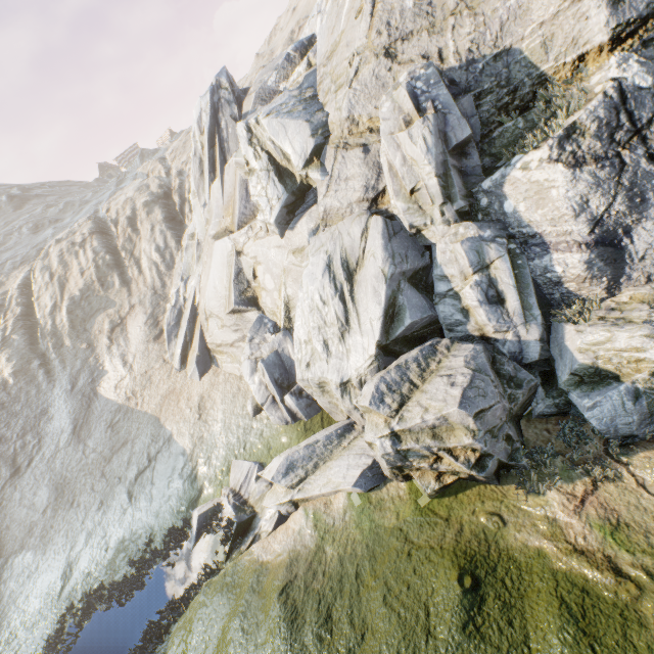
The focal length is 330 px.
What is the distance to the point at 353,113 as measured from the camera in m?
11.1

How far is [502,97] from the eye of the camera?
8.33 m

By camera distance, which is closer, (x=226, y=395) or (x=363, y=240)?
(x=363, y=240)

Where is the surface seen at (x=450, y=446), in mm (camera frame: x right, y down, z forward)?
(2586, 2500, 6867)

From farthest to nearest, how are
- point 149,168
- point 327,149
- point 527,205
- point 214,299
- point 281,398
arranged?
point 149,168 → point 214,299 → point 281,398 → point 327,149 → point 527,205

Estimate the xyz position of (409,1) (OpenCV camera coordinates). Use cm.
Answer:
(242, -957, 962)

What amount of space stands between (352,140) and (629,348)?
987 cm

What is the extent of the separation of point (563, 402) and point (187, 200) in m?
30.1

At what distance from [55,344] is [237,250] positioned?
20.3 meters

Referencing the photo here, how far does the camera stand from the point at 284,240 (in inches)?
560

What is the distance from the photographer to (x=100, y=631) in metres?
11.8

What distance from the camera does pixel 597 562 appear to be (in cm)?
529

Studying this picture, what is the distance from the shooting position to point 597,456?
6.44 metres

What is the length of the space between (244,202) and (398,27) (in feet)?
31.4

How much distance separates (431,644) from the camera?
18.3 feet

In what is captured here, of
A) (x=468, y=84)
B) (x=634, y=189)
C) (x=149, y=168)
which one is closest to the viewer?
(x=634, y=189)

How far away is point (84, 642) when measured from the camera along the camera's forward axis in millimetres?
11875

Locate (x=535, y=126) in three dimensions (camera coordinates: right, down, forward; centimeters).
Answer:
(503, -483, 787)

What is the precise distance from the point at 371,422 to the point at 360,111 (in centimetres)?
995

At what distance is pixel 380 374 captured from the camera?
8.30m

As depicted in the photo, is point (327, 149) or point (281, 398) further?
point (281, 398)

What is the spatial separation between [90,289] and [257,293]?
71.5 feet

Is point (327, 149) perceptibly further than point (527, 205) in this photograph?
Yes
